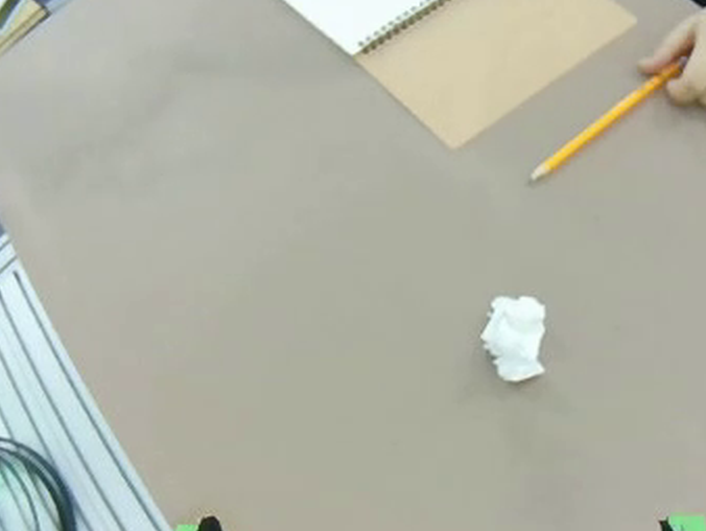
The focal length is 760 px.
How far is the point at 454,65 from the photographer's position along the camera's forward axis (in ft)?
2.036

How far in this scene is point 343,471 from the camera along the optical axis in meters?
0.484

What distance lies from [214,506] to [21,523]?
313 mm

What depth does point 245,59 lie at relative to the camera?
680 millimetres

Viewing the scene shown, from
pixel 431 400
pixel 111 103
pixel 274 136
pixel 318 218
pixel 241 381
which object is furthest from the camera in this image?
pixel 111 103

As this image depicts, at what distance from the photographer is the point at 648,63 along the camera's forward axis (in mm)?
562

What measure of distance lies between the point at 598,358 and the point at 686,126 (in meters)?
0.207

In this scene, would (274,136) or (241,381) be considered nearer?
(241,381)

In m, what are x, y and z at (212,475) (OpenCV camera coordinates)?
(-0.099, 0.142, 0.504)

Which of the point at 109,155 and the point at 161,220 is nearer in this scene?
the point at 161,220

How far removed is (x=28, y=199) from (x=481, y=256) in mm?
421

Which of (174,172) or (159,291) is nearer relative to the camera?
(159,291)

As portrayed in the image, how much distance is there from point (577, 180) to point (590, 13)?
0.590 feet

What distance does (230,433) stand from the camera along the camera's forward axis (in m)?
0.515

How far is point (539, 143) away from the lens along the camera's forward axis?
566 mm

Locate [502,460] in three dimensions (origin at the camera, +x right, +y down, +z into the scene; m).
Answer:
(0.093, 0.123, 0.462)

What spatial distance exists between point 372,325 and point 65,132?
1.238 feet

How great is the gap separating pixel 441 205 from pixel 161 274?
0.736ft

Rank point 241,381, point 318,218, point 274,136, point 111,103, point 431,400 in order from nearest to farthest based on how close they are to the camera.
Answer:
point 431,400 < point 241,381 < point 318,218 < point 274,136 < point 111,103

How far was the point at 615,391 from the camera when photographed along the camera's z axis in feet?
1.524

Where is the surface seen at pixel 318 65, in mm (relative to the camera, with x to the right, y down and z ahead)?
(-33, -175, 655)

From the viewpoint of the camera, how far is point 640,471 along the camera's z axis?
0.437 meters

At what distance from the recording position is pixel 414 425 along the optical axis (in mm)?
487
